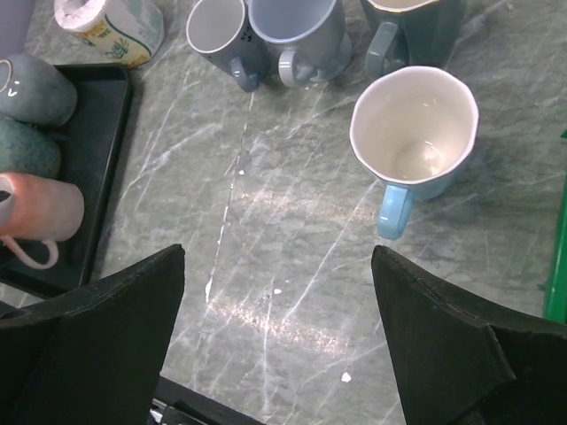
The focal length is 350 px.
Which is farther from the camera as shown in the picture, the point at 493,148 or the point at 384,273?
the point at 493,148

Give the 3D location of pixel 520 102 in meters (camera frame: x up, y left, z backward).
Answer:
(0.097, -0.207, -0.309)

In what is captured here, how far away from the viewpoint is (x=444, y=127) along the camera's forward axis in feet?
0.909

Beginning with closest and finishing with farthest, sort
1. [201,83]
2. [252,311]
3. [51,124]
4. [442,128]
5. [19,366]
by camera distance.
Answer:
[19,366] < [442,128] < [252,311] < [201,83] < [51,124]

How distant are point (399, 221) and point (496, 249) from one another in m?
0.123

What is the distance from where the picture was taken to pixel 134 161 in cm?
47.9

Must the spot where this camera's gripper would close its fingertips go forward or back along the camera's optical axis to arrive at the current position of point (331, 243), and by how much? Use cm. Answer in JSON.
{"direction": "forward", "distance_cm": 20.7}

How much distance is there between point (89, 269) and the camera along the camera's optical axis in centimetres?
46.7

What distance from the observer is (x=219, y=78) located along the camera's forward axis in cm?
44.3

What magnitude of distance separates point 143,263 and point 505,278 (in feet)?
0.964

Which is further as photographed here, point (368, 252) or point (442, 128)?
point (368, 252)

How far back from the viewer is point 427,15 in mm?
251

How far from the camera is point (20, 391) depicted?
0.063m

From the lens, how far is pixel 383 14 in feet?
0.842

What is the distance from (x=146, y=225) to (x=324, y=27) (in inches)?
12.58

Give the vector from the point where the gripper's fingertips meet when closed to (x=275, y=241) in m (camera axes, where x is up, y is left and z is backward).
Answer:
(-0.015, 0.011, -0.231)

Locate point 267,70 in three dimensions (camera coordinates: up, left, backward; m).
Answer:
(0.166, 0.026, -0.411)

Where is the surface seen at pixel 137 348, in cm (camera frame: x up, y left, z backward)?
(-4.2, 4.6, -10.5)

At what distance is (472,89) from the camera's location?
1.070 feet

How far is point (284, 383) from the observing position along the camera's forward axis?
1.156 ft

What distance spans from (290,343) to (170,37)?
0.437 metres

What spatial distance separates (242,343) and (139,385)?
28.5cm

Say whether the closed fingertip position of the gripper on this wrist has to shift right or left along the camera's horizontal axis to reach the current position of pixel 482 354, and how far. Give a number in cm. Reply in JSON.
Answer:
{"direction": "right", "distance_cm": 4.1}

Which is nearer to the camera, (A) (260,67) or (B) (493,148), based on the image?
(B) (493,148)

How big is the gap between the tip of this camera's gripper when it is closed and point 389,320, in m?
0.052

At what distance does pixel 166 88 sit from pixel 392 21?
33.0 cm

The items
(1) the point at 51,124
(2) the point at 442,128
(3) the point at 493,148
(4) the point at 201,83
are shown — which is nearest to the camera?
(2) the point at 442,128
